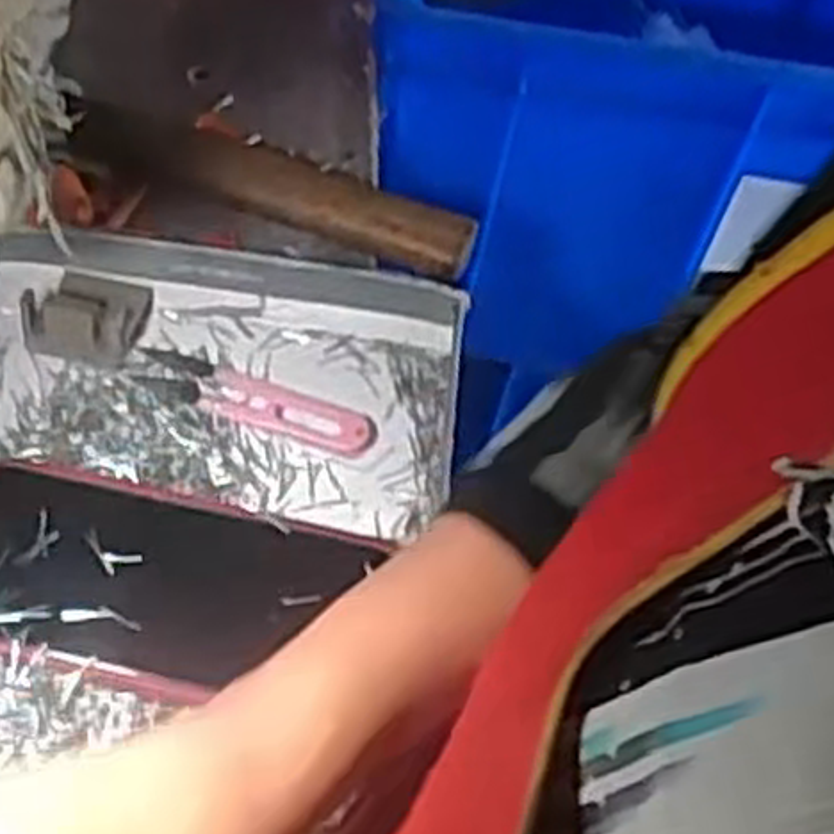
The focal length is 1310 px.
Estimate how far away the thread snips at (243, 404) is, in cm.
53.2
